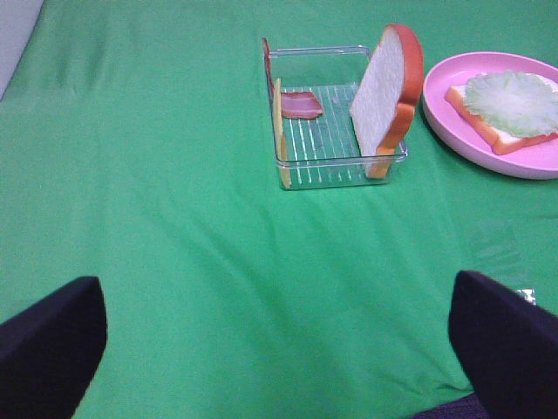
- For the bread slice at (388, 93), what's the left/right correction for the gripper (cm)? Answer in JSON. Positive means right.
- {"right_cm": 11.2}
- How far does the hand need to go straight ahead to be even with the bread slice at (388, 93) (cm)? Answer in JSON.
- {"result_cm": 32.0}
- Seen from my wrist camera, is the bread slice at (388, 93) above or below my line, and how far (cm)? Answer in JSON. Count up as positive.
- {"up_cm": 1.1}
